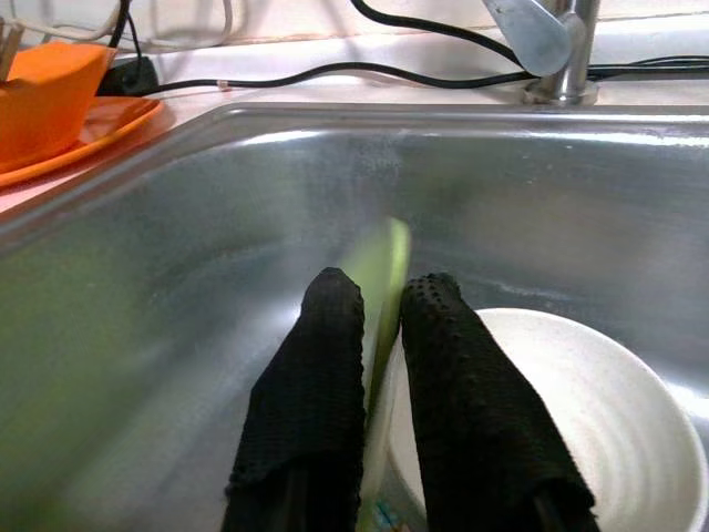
What's the camera's distance to the white bowl located at 576,399? Report lengths in cm. Use a full sentence.
=> Along the camera's viewing axis, the white bowl located at 576,399 is 26.4 centimeters out.
What's the camera's distance to point 286,344? Report lengths in cm. Use a full sentence.
=> Along the camera's viewing axis, point 286,344 is 7.2 centimeters out.
What's the camera's distance to point 433,28? Report lengths in cm. Use a full sentence.
=> Along the camera's viewing axis, point 433,28 is 33.0 centimeters out.
